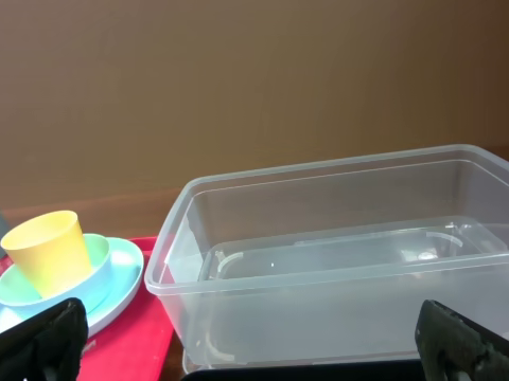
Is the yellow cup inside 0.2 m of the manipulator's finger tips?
Nope.

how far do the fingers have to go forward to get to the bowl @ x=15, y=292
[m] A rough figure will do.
0.20 m.

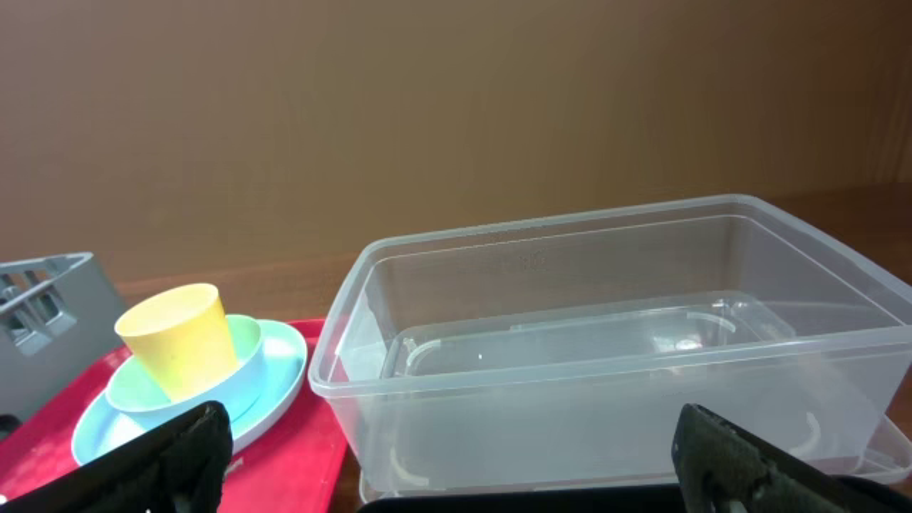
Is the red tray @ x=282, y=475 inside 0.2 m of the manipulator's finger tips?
Nope.

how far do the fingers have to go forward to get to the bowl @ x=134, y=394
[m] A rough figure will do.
0.20 m.

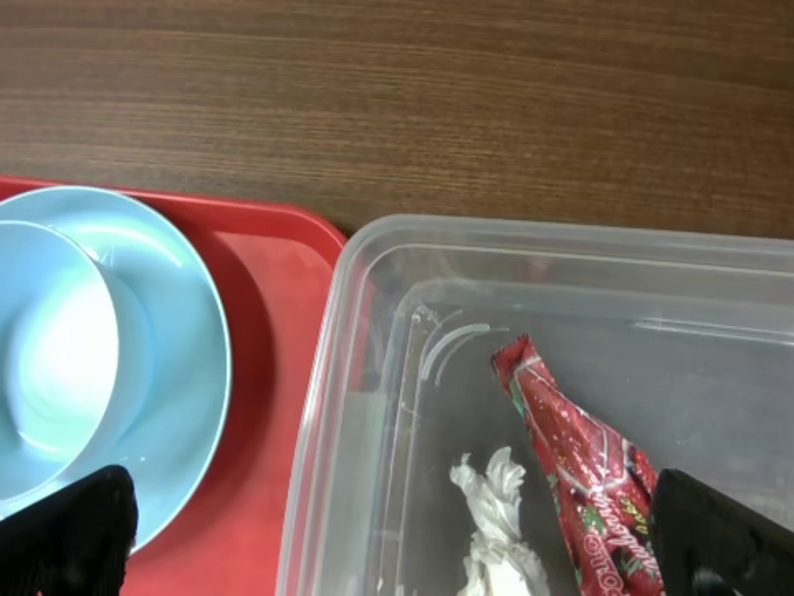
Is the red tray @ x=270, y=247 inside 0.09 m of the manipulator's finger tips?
Nope.

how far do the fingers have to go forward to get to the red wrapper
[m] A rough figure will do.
0.09 m.

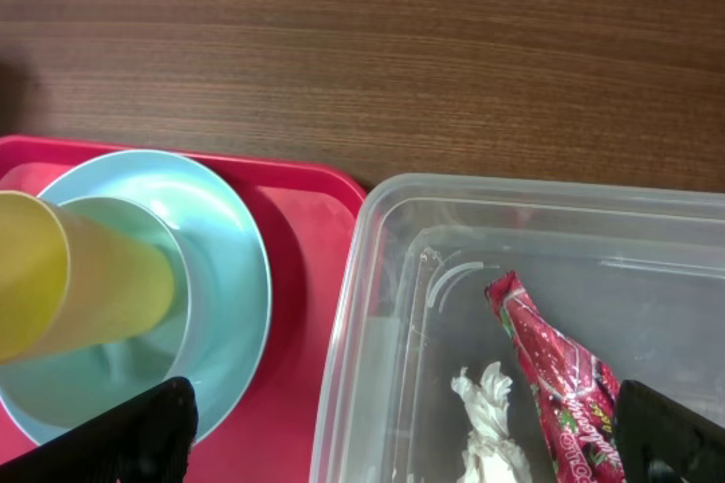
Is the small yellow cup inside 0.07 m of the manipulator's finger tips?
Nope.

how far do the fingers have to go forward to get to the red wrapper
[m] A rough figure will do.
0.09 m.

